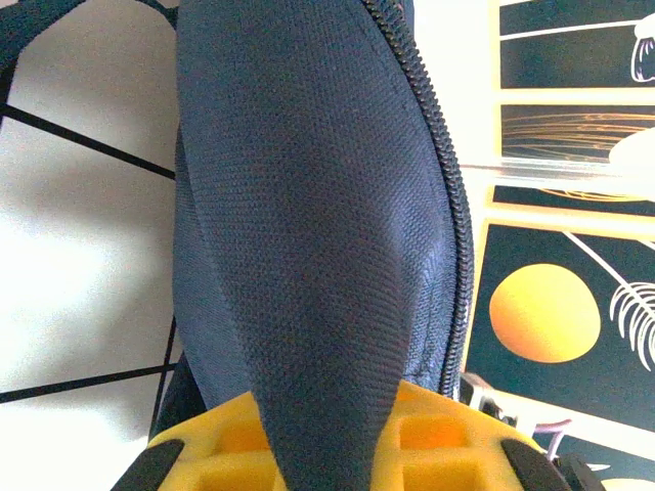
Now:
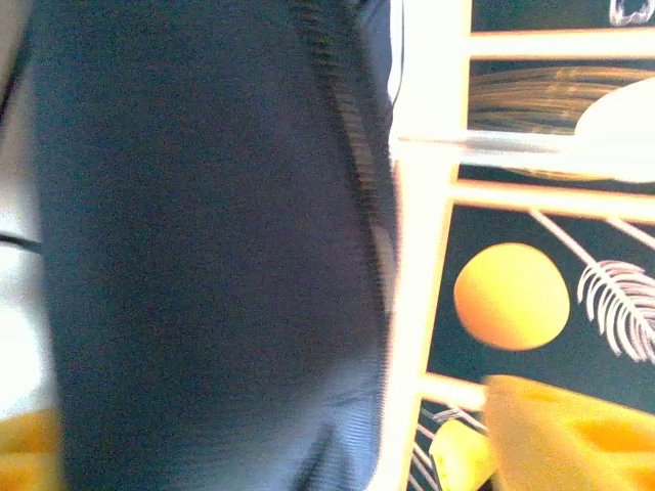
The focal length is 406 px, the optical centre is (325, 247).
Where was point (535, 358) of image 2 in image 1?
[567, 371]
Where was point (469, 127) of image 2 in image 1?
[503, 155]
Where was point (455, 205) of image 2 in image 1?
[491, 225]
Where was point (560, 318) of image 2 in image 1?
[591, 334]
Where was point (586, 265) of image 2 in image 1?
[619, 285]
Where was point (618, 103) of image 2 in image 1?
[648, 139]
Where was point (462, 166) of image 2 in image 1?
[497, 188]
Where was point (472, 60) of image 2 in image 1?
[503, 107]
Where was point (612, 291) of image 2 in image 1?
[644, 310]
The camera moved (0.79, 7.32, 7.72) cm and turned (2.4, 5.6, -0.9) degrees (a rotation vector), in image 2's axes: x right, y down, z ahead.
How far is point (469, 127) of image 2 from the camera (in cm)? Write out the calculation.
Match in image 1: (503, 155)
Lens distortion: small
Without the rotation = (503, 155) rotated by (-2.4, -5.6, 0.9) degrees = (457, 178)
Parallax in y = 178 - 127 = 51 px
Pixels from centre = 178 - 247 = -69 px
Depth = (focal length * move down - pixels from centre * move ahead) / parallax = (406 * 7.32 - (-69) * 7.72) / 51 = (2971.92 - (-532.68)) / 51 = 3504.6 / 51 = 68.7 cm
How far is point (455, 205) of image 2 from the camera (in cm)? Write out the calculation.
Match in image 1: (491, 225)
Lens distortion: small
Without the rotation = (491, 225) rotated by (-2.4, -5.6, 0.9) degrees = (446, 245)
Parallax in y = 245 - 205 = 40 px
Pixels from centre = 245 - 247 = -2 px
Depth = (focal length * move down - pixels from centre * move ahead) / parallax = (406 * 7.32 - (-2) * 7.72) / 40 = (2971.92 - (-15.44)) / 40 = 2987.36 / 40 = 74.7 cm
